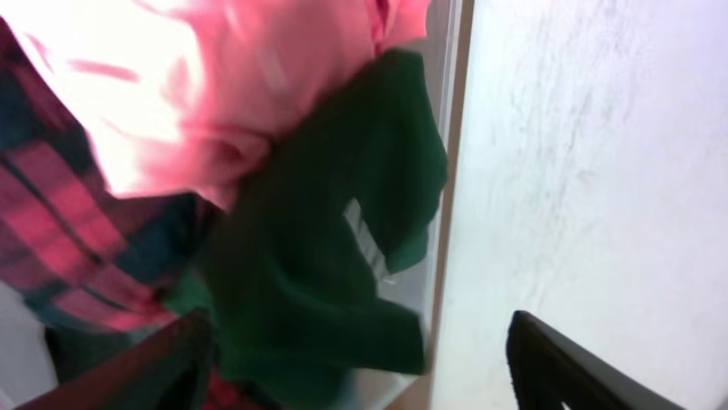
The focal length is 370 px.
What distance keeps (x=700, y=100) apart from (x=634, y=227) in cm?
13.6

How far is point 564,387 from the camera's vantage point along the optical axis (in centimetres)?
7.0

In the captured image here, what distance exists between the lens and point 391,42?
0.646ft

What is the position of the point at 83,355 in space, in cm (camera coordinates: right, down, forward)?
(-15.7, 8.6, 20.7)

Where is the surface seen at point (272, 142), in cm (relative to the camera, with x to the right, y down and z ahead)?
(-4.2, -2.9, 17.8)

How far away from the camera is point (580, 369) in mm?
65

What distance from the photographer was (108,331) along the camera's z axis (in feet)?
0.57

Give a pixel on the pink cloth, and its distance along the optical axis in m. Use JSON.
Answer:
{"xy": [228, 92], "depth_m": 0.153}

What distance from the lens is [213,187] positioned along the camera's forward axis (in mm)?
166

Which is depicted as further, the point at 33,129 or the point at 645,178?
the point at 645,178

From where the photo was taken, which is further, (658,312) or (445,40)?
(658,312)

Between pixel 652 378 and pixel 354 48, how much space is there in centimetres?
52.7

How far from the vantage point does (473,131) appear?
0.49 meters

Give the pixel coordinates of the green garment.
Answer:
[330, 251]

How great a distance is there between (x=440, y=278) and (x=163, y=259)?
1.700 ft

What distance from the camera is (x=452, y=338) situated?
70.6 cm

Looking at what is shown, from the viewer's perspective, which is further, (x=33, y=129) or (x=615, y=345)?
(x=615, y=345)

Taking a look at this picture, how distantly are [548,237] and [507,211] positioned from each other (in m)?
0.06

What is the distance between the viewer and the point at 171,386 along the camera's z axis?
0.256 feet
